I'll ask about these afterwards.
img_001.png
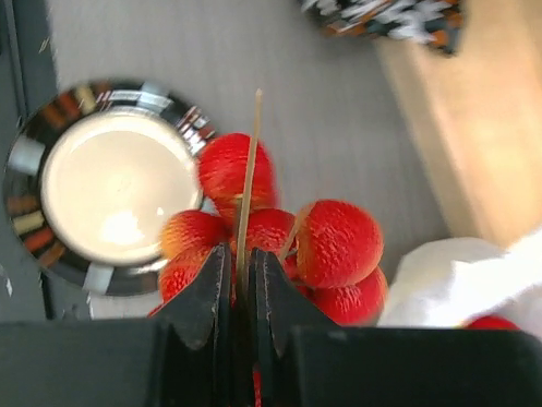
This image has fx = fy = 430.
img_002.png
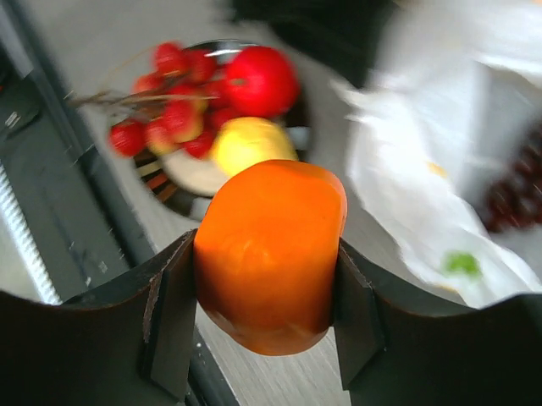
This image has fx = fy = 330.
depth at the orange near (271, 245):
113 millimeters
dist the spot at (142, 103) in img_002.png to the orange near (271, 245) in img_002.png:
274 millimeters
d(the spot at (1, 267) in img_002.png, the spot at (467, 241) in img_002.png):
550 millimeters
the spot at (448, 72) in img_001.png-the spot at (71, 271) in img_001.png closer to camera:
The spot at (71, 271) in img_001.png
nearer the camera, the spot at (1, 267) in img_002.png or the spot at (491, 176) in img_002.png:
The spot at (491, 176) in img_002.png
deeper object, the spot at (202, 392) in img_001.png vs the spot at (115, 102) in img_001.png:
The spot at (115, 102) in img_001.png
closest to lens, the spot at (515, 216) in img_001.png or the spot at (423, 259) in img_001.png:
The spot at (423, 259) in img_001.png
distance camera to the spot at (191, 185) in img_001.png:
458 millimeters
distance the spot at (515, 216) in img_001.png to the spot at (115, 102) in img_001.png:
524 millimeters
